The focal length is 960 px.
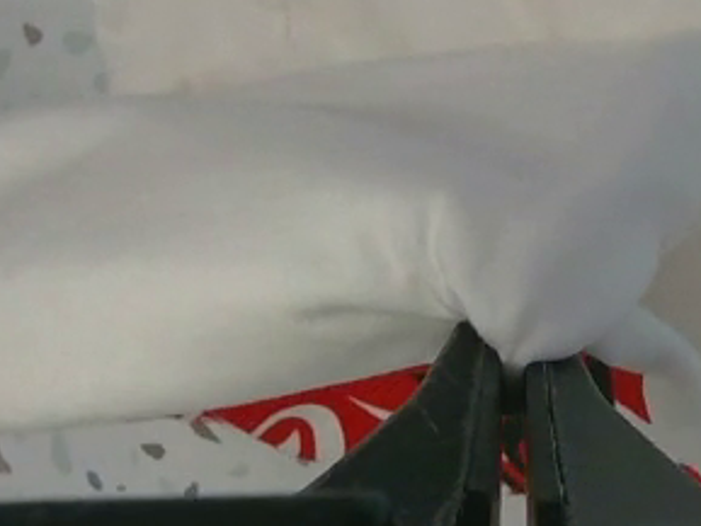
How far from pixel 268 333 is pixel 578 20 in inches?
6.96

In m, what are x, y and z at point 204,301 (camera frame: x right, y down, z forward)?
(-0.022, 0.006, 0.158)

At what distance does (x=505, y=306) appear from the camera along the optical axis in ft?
0.407

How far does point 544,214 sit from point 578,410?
36 mm

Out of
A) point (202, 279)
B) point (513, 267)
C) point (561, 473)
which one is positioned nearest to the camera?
point (561, 473)

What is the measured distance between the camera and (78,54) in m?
0.412

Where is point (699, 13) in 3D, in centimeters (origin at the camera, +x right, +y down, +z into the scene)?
(10.2, -7.4, 26.6)

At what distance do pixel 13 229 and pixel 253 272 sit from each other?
67 millimetres

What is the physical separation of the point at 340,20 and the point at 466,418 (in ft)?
0.844

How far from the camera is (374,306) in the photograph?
0.473ft

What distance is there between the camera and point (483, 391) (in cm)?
11.0

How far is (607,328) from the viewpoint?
0.431 ft

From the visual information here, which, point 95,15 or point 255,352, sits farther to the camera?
point 95,15

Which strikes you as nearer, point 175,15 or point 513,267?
point 513,267

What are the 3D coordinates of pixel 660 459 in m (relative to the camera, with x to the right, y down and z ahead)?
(0.029, 0.018, 0.086)

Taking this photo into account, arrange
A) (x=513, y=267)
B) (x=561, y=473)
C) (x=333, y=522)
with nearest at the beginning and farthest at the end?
(x=333, y=522) → (x=561, y=473) → (x=513, y=267)

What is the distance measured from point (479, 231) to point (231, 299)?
46 millimetres

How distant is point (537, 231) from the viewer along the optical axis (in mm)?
126

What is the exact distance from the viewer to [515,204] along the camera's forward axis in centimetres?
13.0

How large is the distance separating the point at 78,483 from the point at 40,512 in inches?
17.86

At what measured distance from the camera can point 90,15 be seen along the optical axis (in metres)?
0.404

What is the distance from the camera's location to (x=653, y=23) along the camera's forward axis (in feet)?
0.898

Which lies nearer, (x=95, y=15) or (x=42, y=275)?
(x=42, y=275)
